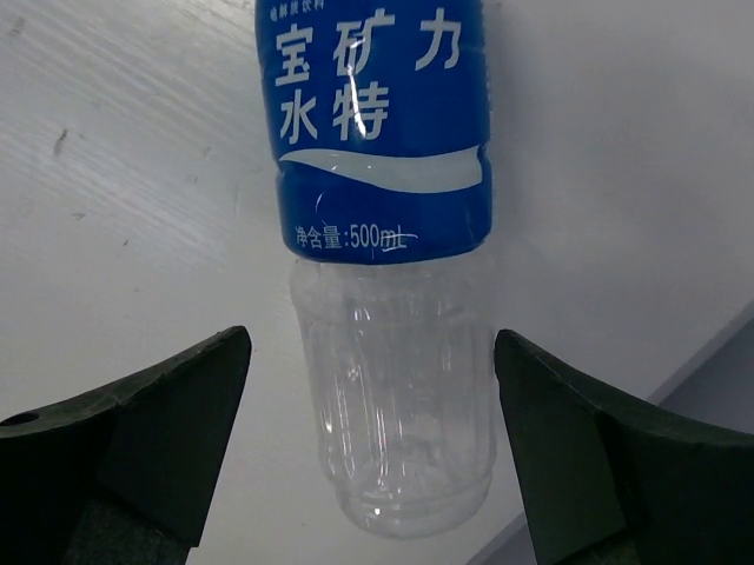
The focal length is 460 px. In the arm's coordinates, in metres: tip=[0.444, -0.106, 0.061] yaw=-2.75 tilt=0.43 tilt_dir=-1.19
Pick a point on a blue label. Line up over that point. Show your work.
Blue label: at (375, 82)
Going straight down, the gripper lands at: (373, 284)
Gap right in the image: about 0.003 m
Gap up in the image: about 0.076 m
Image right, in the arm's axes = (cos(yaw), sin(yaw)) = (cos(-2.75), sin(-2.75)) = (-0.924, -0.382)
Image up, in the arm's axes = (-sin(yaw), cos(yaw)) = (0.382, -0.924)
Move = gap right * image right + gap up * image up = 0.003 * (-0.924, -0.382) + 0.076 * (0.382, -0.924) = (0.026, -0.071) m
New position = tip + move = (0.444, -0.106) + (0.026, -0.071) = (0.470, -0.177) m
Distance to move = sqrt(0.026^2 + (-0.071)^2) = 0.076 m
Already lined up (within 0.02 m)? 0.076 >= 0.02, so no
